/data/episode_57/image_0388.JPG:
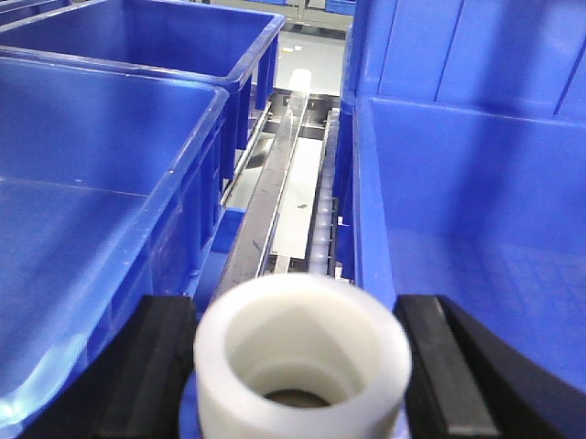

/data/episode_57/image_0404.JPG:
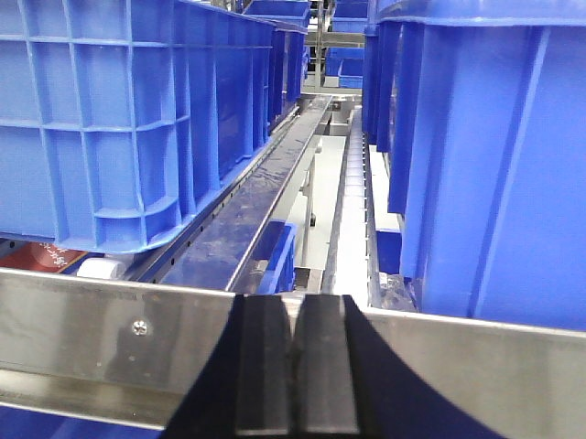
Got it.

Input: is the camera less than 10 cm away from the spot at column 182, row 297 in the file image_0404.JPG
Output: No.
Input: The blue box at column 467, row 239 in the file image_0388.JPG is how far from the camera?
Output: 56.5 cm.
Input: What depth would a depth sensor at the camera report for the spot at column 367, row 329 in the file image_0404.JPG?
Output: 9.7 cm.
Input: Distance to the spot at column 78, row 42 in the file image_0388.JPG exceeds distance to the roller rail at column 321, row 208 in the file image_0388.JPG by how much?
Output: 10.5 cm.
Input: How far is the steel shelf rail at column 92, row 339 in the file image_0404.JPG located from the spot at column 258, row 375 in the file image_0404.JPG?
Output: 20.3 cm.
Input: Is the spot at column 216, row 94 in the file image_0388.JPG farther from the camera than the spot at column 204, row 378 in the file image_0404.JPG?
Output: Yes.
